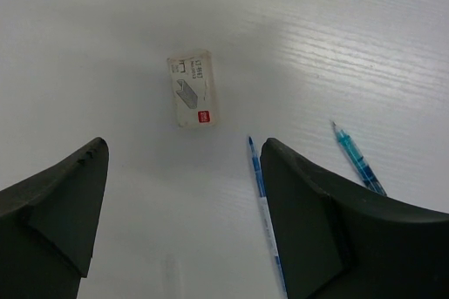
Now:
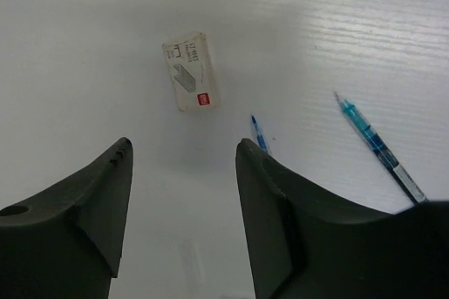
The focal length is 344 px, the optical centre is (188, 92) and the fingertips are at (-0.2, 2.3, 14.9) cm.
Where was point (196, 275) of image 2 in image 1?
[176, 291]
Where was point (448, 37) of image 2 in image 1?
[442, 79]
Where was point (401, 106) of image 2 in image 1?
[393, 141]
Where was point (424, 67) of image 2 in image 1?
[417, 105]
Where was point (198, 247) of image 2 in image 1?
[181, 262]
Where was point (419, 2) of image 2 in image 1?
[419, 43]
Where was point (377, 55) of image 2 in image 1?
[376, 90]
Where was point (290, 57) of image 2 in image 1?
[292, 83]
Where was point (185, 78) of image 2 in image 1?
[187, 93]
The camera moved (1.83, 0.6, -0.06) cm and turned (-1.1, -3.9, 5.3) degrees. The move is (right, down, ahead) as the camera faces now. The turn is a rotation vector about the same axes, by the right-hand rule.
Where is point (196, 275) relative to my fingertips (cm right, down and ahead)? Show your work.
Match in image 1: (176, 291)
Lens distortion: small
Corrected for the turn = (176, 291) rotated by (1.1, 3.9, -5.3) degrees = (217, 282)
Shift in x = 217 - 196 = 21 px
Pixels from centre = 217 - 188 = 29 px
Depth = (focal length × move right - pixels from centre × move ahead) / shift = (344 × 1.83 - 29 × (-0.06)) / 21 = (629.52 - (-1.74)) / 21 = 631.26 / 21 = 30.1 cm
Right of the camera ≈ 0.7 cm
Down from the camera ≈ 16.2 cm
From the fingertips = (right, down, depth) - fingertips = (0.7, 16.2, 30.1) - (-0.2, 2.3, 14.9) = (0.9, 13.9, 15.2) cm
Would closing now pinch that exact spot? no
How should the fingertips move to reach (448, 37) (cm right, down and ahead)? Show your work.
Match in image 1: (442, 79)
Lens distortion: small
Corrected for the turn = (442, 79) rotated by (1.1, 3.9, -5.3) degrees = (478, 46)
Shift in x = 478 - 448 = 30 px
Pixels from centre = 478 - 188 = 290 px
Depth = (focal length × move right - pixels from centre × move ahead) / shift = (344 × 1.83 - 290 × (-0.06)) / 30 = (629.52 - (-17.4)) / 30 = 646.92 / 30 = 21.6 cm
Right of the camera ≈ 16.6 cm
Down from the camera ≈ -3.5 cm
From the fingertips = (right, down, depth) - fingertips = (16.6, -3.5, 21.6) - (-0.2, 2.3, 14.9) = (16.8, -5.8, 6.7) cm
Would closing now pinch that exact spot? no
